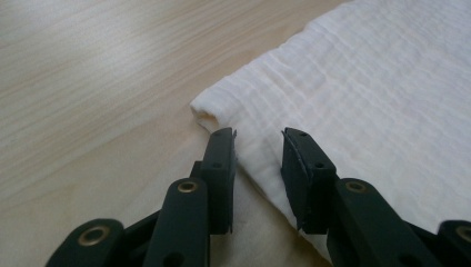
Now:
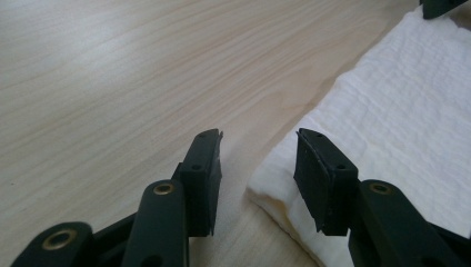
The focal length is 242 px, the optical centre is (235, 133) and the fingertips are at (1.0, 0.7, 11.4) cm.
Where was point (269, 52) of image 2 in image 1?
[242, 15]
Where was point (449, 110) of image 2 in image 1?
[435, 53]
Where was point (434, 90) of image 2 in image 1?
[420, 34]
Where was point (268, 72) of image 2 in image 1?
[238, 33]
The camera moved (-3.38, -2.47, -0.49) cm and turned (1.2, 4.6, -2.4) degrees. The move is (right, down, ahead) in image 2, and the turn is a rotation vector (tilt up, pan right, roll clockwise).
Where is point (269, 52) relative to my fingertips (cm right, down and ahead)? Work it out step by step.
Same point in image 1: (242, 15)
Lens distortion: small
With the camera's turn undone = (242, 15) rotated by (-1.2, -4.6, 2.4) degrees = (227, 21)
Shift in x = 227 − 269 = -42 px
Pixels from centre = 227 − 235 = -8 px
Depth = (focal length × move right − pixels from centre × move ahead) ÷ shift = (242 × (-3.38) − (-8) × (-0.49)) ÷ (-42) = (-817.96 − 3.92) ÷ (-42) = -821.88 ÷ (-42) = 19.6 cm
Right of the camera = (x − centre x) × depth ÷ focal length = (269 − 235) × 19.6 ÷ 242 = 2.8 cm
Down from the camera = (y − centre y) × depth ÷ focal length = (52 − 133) × 19.6 ÷ 242 = -6.6 cm
From the fingertips = (right, down, depth) − fingertips = (2.8, -6.6, 19.6) − (1.0, 0.7, 11.4) = (1.8, -7.3, 8.2) cm
Between the fingers? no
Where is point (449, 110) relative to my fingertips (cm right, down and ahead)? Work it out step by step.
Same point in image 1: (435, 53)
Lens distortion: small
With the camera's turn undone = (435, 53) rotated by (-1.2, -4.6, 2.4) degrees = (406, 71)
Shift in x = 406 − 449 = -43 px
Pixels from centre = 406 − 235 = 171 px
Depth = (focal length × move right − pixels from centre × move ahead) ÷ shift = (242 × (-3.38) − 171 × (-0.49)) ÷ (-43) = (-817.96 − (-83.79)) ÷ (-43) = -734.17 ÷ (-43) = 17.1 cm
Right of the camera ≈ 15.3 cm
Down from the camera ≈ -1.6 cm
From the fingertips = (right, down, depth) − fingertips = (15.3, -1.6, 17.1) − (1.0, 0.7, 11.4) = (14.3, -2.3, 5.7) cm
Between the fingers? no
